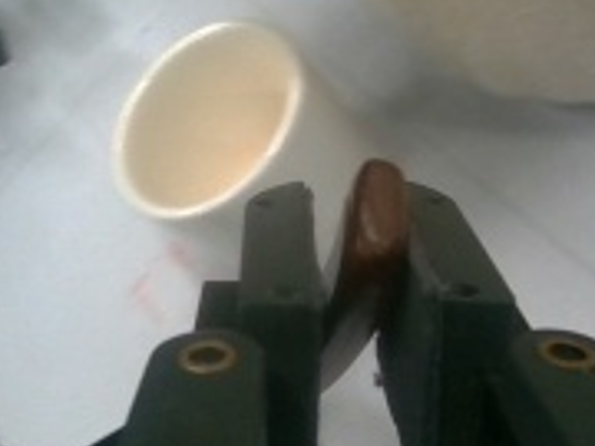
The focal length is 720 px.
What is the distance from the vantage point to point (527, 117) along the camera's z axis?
0.737ft

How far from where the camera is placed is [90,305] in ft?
0.958

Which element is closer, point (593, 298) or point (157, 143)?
point (593, 298)

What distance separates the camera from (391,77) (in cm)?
25.8

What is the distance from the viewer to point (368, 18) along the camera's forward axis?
27.8cm

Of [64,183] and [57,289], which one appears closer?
[57,289]

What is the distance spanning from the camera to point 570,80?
0.600 feet

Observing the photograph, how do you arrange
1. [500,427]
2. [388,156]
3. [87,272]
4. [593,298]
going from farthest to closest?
[87,272]
[388,156]
[593,298]
[500,427]

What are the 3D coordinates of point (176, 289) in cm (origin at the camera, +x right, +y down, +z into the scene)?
(-4.6, 2.5, 27.2)

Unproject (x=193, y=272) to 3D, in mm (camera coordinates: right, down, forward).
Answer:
(-39, 19, 271)

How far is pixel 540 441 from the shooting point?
0.063 metres

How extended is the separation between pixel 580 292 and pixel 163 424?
0.161m

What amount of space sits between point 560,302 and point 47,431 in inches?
7.66

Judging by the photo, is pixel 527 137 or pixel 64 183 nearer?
pixel 527 137

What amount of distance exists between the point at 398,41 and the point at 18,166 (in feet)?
0.676

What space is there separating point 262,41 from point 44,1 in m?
0.266

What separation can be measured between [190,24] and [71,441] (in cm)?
19.1

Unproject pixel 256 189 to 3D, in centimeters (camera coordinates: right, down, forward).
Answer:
(-1.0, -0.8, 17.8)

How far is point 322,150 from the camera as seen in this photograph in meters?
0.191

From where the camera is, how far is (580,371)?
0.068m

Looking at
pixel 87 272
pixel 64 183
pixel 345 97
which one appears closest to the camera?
pixel 345 97

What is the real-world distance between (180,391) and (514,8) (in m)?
0.127

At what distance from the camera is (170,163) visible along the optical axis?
21.9cm
